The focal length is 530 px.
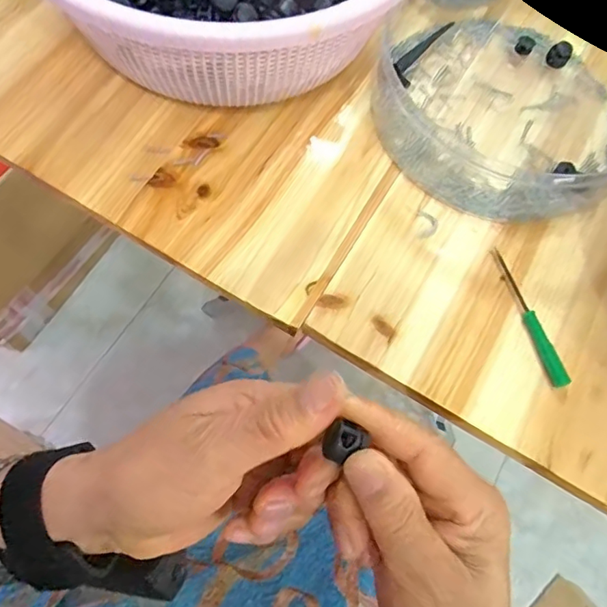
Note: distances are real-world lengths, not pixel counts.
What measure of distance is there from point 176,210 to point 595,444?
296 mm

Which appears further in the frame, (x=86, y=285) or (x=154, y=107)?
(x=86, y=285)

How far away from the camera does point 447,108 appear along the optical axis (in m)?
0.402

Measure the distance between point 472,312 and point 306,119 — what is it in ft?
0.600

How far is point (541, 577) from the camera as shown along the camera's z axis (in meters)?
1.002

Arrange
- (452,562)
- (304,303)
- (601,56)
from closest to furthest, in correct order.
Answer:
(452,562) → (304,303) → (601,56)

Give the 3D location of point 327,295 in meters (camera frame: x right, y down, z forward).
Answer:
(0.015, -0.005, 0.337)

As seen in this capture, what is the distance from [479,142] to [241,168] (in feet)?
0.568

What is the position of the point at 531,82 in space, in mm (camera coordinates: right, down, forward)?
(179, -173, 418)

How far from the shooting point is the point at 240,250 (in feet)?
1.131

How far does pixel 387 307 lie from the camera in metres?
0.336

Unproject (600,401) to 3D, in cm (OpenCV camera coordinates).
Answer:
(18.0, 5.9, 32.2)

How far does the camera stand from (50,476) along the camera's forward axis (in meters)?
0.225

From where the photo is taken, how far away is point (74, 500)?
0.214 metres

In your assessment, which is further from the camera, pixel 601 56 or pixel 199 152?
pixel 601 56

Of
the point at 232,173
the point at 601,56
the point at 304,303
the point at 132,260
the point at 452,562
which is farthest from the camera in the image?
the point at 132,260

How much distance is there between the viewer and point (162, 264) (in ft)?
3.761

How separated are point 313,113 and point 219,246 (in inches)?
5.13

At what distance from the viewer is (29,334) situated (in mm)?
1082

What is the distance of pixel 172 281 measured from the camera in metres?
1.151

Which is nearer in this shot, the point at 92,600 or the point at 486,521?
the point at 486,521

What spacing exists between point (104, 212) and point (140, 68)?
9.4 centimetres

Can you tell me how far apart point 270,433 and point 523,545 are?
1.052 meters
